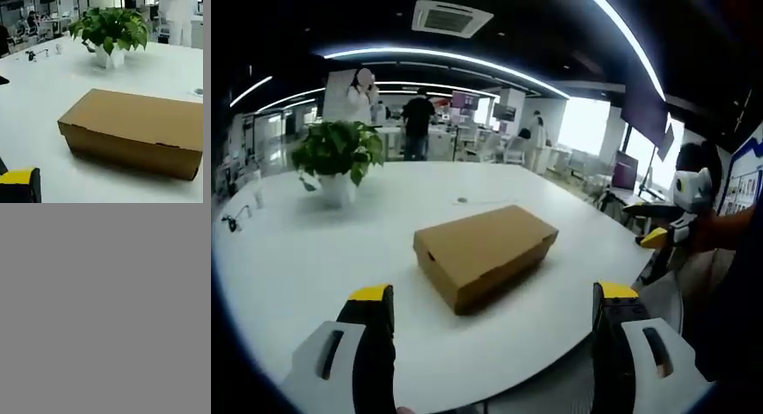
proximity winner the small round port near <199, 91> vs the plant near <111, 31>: The small round port
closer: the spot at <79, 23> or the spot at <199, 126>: The spot at <199, 126>
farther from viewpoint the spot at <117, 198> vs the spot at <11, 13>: The spot at <11, 13>
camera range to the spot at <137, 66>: 86.7 cm
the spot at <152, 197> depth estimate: 29.1 cm
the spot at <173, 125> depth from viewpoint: 31.9 cm
